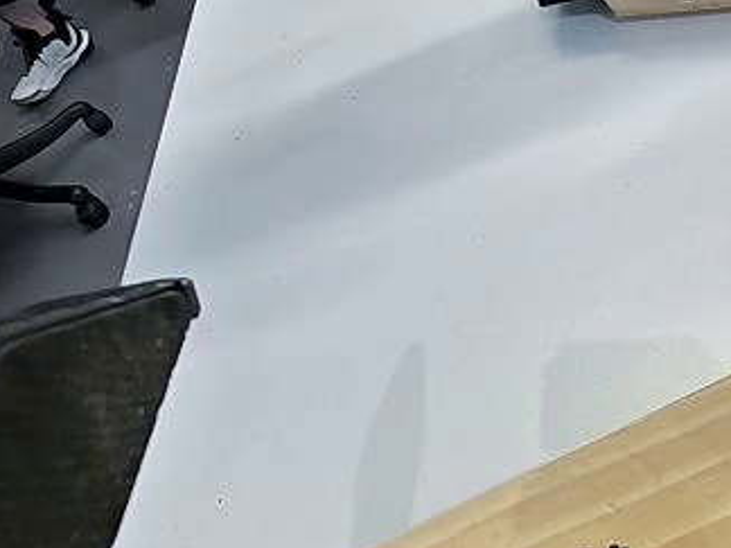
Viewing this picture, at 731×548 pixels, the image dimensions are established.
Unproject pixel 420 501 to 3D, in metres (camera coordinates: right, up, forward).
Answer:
(0.014, -0.059, 0.179)

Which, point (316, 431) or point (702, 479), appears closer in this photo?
point (702, 479)

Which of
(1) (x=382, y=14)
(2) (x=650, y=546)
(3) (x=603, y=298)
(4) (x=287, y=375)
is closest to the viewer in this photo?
(2) (x=650, y=546)

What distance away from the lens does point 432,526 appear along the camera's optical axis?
0.472 feet

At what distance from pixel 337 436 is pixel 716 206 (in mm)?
126

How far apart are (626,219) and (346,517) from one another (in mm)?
113

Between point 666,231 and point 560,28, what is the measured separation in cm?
10.4

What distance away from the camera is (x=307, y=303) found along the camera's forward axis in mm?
237

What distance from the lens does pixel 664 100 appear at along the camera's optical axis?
0.668 feet

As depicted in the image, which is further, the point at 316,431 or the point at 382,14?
the point at 382,14

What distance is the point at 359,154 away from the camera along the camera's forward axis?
10.41 inches

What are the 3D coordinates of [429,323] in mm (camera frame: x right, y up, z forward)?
(19, -15, 206)

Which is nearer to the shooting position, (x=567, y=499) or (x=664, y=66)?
(x=567, y=499)

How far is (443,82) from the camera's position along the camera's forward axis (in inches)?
10.33

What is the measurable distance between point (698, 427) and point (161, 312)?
0.318ft

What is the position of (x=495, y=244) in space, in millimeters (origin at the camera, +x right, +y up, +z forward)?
(40, 9, 209)

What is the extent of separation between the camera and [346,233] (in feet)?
0.80

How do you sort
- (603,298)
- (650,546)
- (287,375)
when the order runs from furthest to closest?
(287,375) > (603,298) > (650,546)

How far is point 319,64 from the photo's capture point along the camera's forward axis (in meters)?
0.31

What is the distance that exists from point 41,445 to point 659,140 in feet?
0.59

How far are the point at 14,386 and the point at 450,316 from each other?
0.14m

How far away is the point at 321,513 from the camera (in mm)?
193

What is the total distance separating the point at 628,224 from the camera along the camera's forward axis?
0.19 meters
